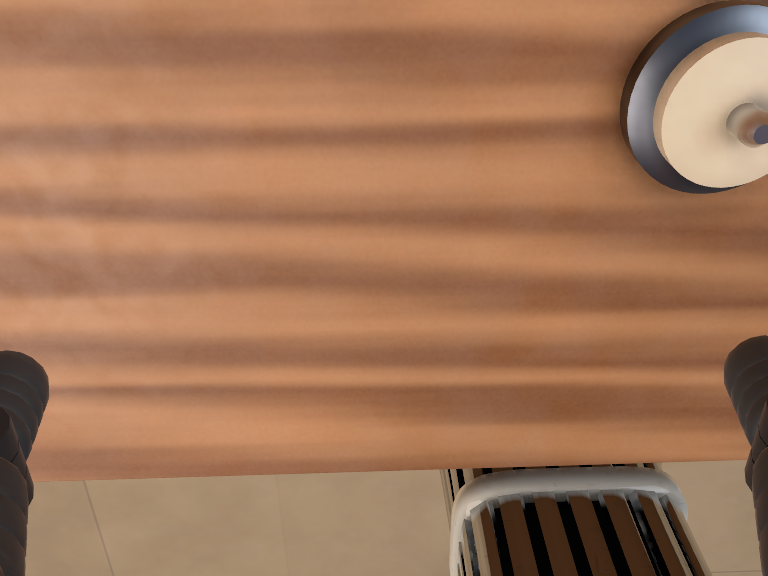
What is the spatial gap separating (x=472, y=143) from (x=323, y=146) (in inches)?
3.37

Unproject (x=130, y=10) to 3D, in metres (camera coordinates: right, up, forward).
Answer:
(-0.131, 0.144, 0.380)

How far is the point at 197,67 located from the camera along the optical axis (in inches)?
15.58

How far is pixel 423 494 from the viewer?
1761 millimetres

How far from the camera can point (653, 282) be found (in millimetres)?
473

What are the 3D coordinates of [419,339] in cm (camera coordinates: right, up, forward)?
(2.4, -3.4, 49.1)

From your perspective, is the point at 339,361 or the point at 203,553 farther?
the point at 203,553

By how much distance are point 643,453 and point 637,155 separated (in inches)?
9.72

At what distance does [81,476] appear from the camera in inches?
21.55

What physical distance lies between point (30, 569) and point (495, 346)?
1805 mm

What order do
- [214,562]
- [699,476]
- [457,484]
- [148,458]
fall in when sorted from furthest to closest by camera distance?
[214,562]
[699,476]
[457,484]
[148,458]

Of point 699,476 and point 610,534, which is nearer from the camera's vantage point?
point 610,534

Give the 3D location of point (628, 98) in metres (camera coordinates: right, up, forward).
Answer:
(0.133, 0.103, 0.399)

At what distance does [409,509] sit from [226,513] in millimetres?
443

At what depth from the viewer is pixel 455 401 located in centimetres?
52.0

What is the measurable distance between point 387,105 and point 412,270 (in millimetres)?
107

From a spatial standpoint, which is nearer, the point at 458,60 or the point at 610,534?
the point at 458,60

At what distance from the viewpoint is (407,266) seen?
18.20 inches

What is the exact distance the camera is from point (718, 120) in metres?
0.38

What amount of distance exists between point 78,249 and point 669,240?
36.5cm

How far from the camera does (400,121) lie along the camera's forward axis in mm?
414

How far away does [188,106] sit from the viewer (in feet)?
1.33

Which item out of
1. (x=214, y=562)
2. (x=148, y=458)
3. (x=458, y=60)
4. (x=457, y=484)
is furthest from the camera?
(x=214, y=562)
